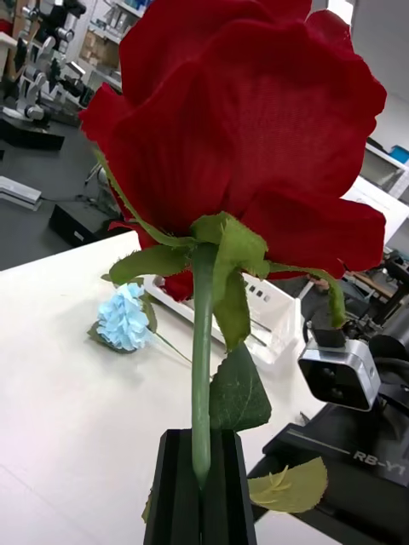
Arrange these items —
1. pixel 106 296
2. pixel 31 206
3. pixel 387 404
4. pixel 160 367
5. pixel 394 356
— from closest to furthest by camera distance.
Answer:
pixel 387 404
pixel 394 356
pixel 160 367
pixel 106 296
pixel 31 206

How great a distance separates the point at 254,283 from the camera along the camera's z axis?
3.166ft

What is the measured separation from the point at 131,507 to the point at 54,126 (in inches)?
199.06

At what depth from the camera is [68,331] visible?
22.48 inches

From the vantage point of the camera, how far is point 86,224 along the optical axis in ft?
7.37

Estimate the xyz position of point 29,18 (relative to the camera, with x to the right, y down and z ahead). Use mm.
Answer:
(-1658, -2444, 3168)

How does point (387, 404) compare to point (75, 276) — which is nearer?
point (387, 404)

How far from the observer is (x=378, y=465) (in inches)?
7.90

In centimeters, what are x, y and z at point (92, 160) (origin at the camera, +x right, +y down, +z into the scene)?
(-135.0, -138.0, 408.2)

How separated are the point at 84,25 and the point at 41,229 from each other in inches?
168.99

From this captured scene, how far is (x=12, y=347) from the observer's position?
48.9 cm

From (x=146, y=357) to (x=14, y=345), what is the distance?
8.76 inches

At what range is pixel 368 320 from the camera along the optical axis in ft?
4.21

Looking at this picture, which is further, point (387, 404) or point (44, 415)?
point (44, 415)

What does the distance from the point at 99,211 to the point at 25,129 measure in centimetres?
149.8

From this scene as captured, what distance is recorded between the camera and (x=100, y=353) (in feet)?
1.86

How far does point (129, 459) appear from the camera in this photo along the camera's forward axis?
0.44m

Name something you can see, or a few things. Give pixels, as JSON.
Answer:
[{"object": "red rose", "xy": [243, 129]}]
